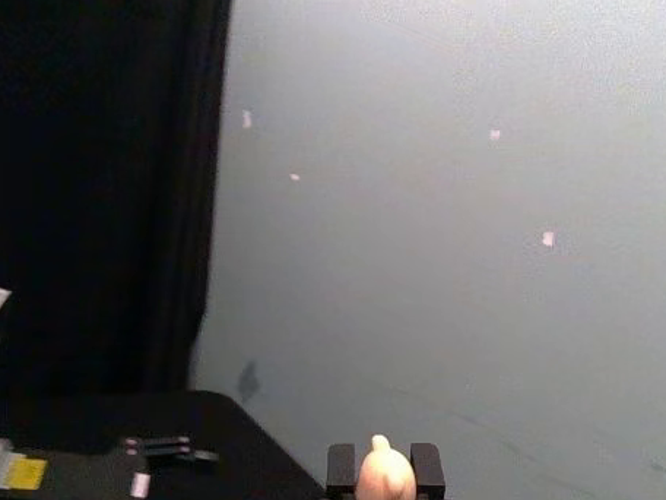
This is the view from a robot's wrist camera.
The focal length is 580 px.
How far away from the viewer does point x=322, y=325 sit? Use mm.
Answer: Point x=322, y=325 sits about 750 mm away.
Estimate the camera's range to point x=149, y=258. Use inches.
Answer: About 40.9 in from the camera.
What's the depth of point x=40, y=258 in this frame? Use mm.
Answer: I'd say 935 mm.
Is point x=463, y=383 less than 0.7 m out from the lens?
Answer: yes
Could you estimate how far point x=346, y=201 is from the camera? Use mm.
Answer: Roughly 721 mm from the viewpoint.
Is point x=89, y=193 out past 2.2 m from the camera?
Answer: no
